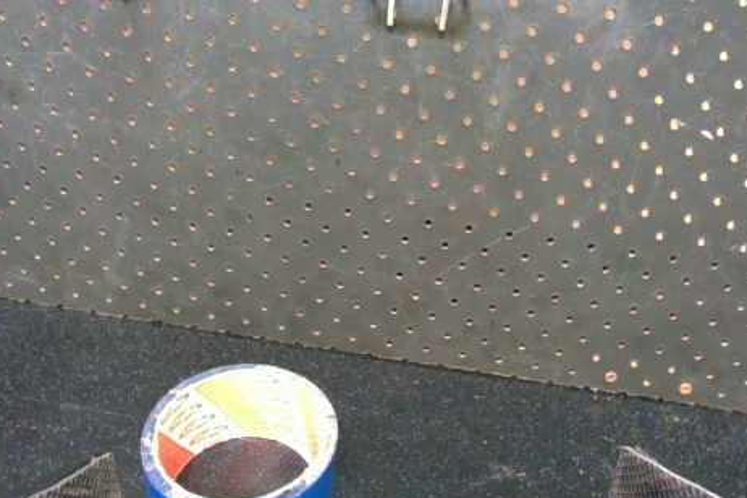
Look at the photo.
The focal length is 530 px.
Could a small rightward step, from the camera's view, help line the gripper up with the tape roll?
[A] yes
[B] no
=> B
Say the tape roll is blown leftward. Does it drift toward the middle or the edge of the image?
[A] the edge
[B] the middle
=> A
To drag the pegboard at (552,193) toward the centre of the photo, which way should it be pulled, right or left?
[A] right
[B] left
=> B
